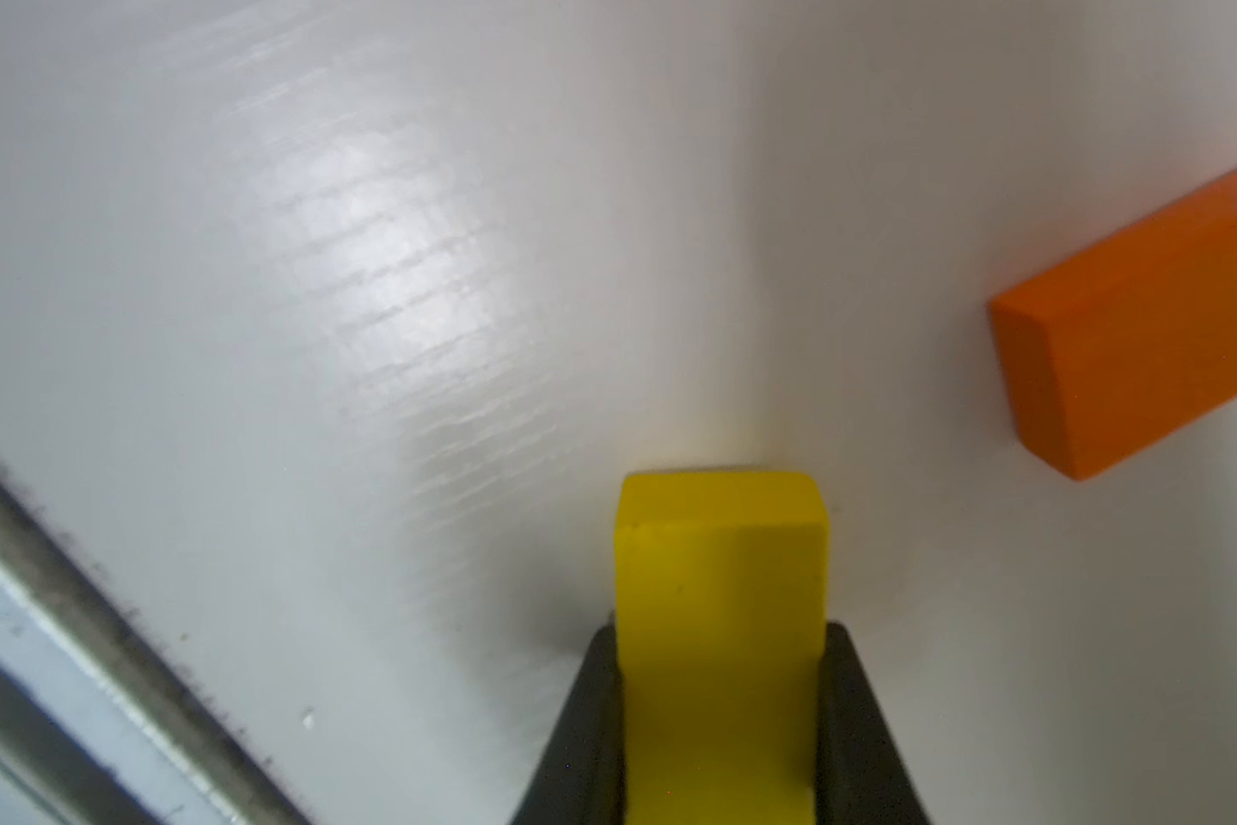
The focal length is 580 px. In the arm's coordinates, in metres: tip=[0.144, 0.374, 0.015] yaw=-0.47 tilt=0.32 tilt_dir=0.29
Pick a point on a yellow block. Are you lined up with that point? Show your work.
Yellow block: at (719, 593)
Where the gripper would land: (707, 674)
Gap right in the image ≈ -0.001 m
Gap up in the image ≈ 0.023 m
Image right, in the arm's axes = (cos(yaw), sin(yaw)) = (cos(-0.47), sin(-0.47)) = (0.892, -0.453)
Image up, in the arm's axes = (-sin(yaw), cos(yaw)) = (0.453, 0.892)
Move = gap right × image right + gap up × image up = -0.001 × (0.892, -0.453) + 0.023 × (0.453, 0.892) = (0.010, 0.021) m
Target = tip + move = (0.144, 0.374) + (0.010, 0.021) = (0.154, 0.395) m
Distance to move = √(0.010² + 0.021²) = 0.023 m
Lined up (within 0.02 m)? 0.023 ≥ 0.02, so no
